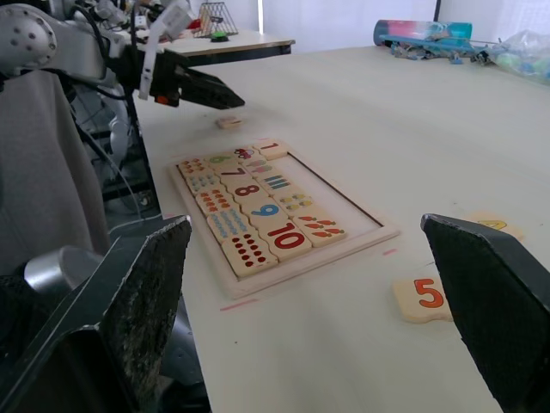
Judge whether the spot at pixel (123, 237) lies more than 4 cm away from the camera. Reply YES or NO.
YES
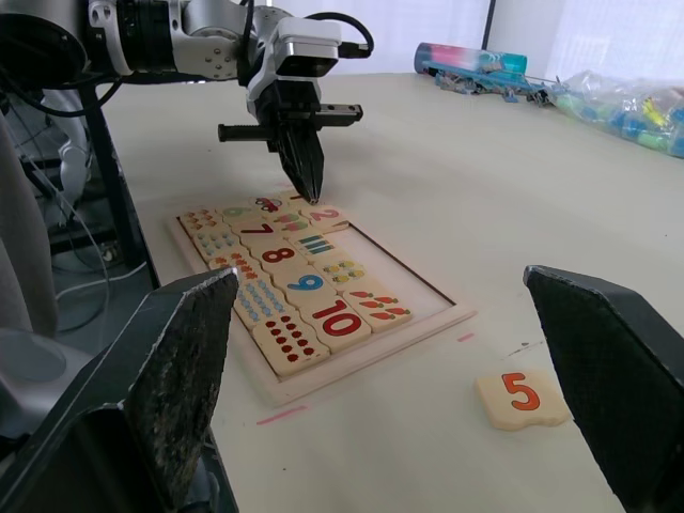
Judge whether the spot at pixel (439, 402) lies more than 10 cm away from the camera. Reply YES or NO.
YES
